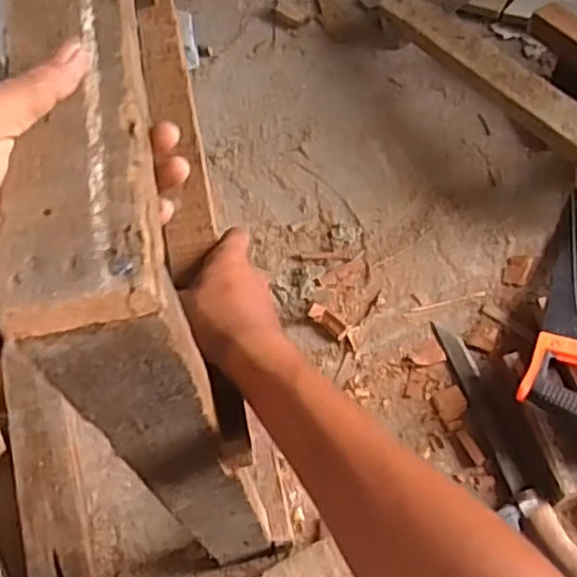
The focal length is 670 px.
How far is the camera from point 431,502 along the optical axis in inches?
12.10

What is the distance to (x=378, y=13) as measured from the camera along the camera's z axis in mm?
1183

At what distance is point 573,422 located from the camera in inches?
27.55

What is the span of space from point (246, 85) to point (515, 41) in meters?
0.479

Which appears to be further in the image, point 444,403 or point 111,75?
point 444,403

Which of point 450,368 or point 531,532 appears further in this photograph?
point 450,368

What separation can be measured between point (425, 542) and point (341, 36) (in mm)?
1036

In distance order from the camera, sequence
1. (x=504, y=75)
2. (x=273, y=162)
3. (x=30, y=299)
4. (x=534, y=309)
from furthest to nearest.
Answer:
1. (x=273, y=162)
2. (x=504, y=75)
3. (x=534, y=309)
4. (x=30, y=299)

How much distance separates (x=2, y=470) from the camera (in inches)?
30.27

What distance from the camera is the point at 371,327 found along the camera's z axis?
87.0cm

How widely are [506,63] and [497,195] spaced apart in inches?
7.70

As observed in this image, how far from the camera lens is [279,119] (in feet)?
3.562

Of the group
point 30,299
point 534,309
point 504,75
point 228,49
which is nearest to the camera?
point 30,299

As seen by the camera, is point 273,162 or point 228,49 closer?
point 273,162

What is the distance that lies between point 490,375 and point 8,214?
0.658 m

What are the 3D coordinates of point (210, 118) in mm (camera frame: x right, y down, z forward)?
(-123, -276, 1098)

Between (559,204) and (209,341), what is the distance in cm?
71.0

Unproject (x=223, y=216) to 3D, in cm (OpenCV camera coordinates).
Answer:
(-8.5, -9.9, 92.3)

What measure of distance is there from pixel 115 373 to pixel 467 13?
1077 millimetres

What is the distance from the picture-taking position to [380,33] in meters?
1.161

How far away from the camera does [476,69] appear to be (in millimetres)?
971

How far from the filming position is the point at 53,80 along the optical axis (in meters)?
0.303

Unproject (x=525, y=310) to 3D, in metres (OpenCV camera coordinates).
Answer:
(0.310, 0.029, 0.843)
